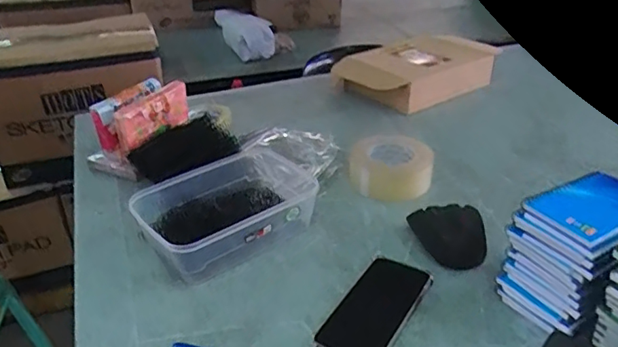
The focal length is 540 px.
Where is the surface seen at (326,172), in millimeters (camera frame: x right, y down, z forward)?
(30, -2, 945)

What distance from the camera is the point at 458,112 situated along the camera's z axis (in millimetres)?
1184

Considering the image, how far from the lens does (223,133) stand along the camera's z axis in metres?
1.00

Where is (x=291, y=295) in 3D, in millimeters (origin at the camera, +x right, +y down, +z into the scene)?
(-22, 150, 656)

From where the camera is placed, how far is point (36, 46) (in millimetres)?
1640

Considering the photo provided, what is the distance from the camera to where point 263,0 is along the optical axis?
2303 mm

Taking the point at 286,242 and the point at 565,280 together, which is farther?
the point at 286,242

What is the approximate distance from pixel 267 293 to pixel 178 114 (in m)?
0.48

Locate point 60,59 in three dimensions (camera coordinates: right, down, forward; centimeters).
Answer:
(-76.3, -35.1, 164.8)

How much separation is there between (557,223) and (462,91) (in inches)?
28.91

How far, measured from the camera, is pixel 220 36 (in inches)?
82.93

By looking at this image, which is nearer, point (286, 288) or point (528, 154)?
point (286, 288)

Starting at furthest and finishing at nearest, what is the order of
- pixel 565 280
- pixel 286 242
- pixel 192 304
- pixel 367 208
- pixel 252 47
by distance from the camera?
pixel 252 47, pixel 367 208, pixel 286 242, pixel 192 304, pixel 565 280

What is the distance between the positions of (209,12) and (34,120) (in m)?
1.28

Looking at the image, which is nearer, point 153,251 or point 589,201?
point 589,201

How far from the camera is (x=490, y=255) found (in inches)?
28.26

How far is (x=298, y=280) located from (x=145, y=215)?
0.26 m

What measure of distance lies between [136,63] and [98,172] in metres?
0.77

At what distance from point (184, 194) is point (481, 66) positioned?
829mm

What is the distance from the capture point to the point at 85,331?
617 mm

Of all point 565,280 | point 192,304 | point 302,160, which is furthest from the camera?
point 302,160

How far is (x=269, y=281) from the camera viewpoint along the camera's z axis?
0.68 m

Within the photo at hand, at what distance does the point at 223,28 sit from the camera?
2.10 metres
